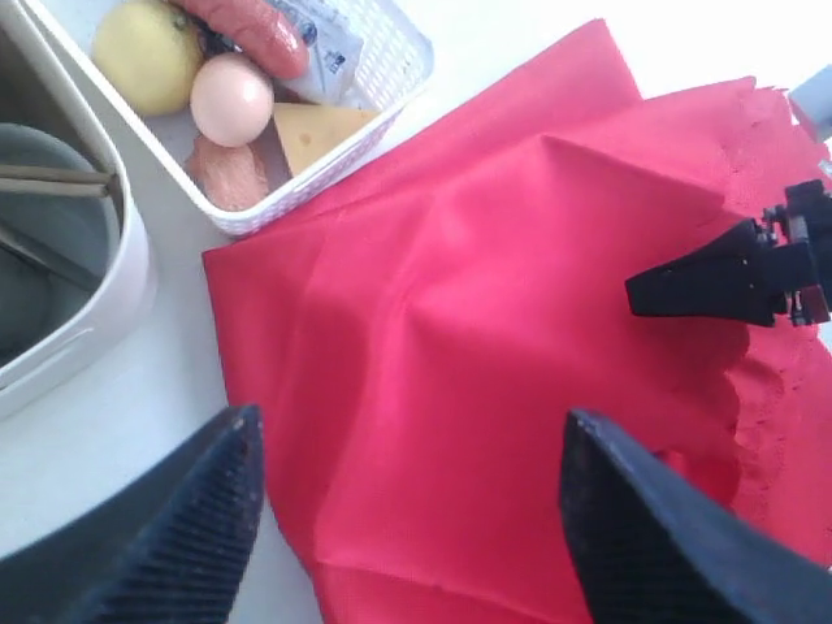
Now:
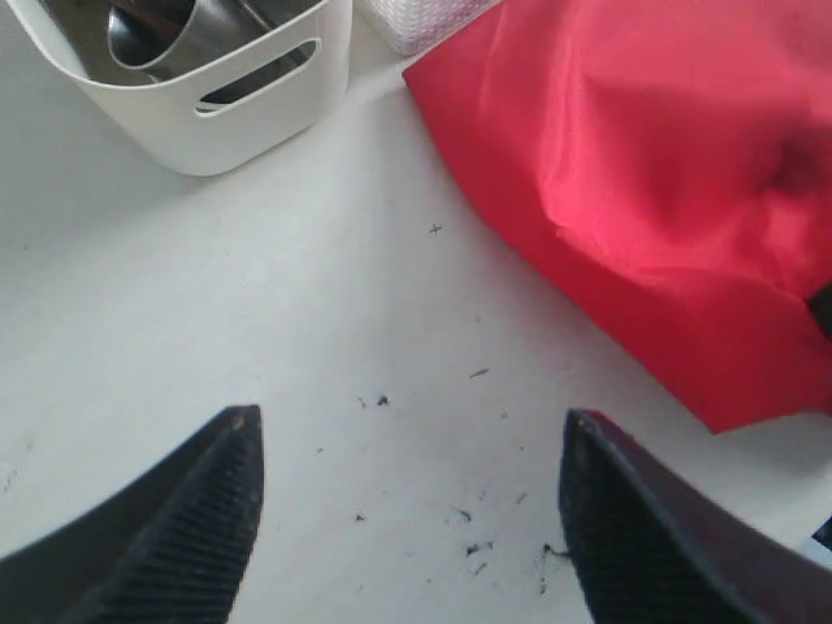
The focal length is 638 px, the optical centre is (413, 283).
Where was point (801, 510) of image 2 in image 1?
out of view
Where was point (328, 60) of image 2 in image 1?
[111, 323]
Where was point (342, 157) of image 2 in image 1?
[154, 385]
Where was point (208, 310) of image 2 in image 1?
out of view
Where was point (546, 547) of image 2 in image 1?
out of view
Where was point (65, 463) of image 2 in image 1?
out of view
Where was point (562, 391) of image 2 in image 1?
out of view
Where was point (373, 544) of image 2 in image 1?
out of view
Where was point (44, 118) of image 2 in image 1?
out of view
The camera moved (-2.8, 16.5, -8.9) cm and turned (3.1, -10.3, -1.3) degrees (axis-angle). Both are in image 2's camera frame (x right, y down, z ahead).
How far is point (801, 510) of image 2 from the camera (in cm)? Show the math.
Same point in image 1: out of view, so can't triangulate
Depth ≈ 43.0 cm
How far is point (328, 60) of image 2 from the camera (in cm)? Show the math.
Same point in image 1: (111, 323)
Lens distortion: small
Corrected for the turn = (111, 323) rotated by (-3.1, 10.3, 1.3) degrees = (240, 349)
Disparity in y = 349 − 60 = 289 px
Pixels from centre = 349 − 283 = 66 px
Depth = (focal length × move down − pixels from centre × move ahead) ÷ disparity = (638 × 16.5 − 66 × (-8.9)) ÷ 289 = (10527 − (-587.4)) ÷ 289 = 11114.4 ÷ 289 = 38.5 cm
